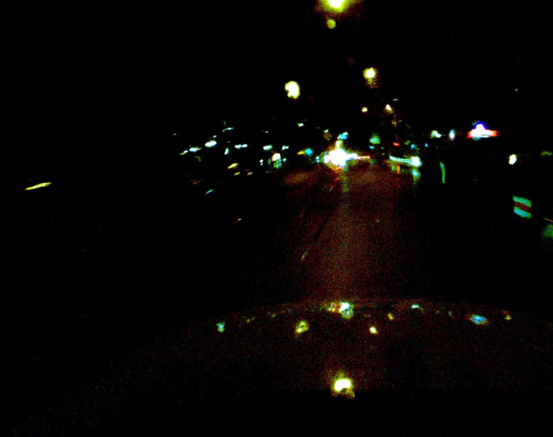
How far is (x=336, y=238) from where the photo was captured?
712 centimetres

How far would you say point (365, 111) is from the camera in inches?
2042

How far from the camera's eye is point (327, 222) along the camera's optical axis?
8.56 meters

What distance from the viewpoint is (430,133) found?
1530 inches

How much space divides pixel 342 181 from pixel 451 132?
73.4 feet

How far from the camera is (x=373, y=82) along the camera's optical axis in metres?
38.1

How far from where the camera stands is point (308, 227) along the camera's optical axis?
321 inches

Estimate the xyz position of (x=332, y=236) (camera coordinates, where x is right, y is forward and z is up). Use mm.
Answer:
(1023, 7374, -341)

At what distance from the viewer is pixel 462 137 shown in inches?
1182

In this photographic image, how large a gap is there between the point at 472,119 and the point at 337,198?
2269cm

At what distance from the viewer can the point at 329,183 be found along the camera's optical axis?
63.1ft

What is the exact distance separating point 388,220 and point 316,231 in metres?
1.80

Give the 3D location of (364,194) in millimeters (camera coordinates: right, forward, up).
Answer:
(2975, 13339, 735)

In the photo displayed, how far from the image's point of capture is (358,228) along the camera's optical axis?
25.7ft

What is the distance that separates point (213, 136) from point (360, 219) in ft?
185

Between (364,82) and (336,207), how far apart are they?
122ft

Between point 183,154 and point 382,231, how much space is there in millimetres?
28598

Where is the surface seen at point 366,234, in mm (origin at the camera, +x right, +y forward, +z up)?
(1616, 7212, -317)
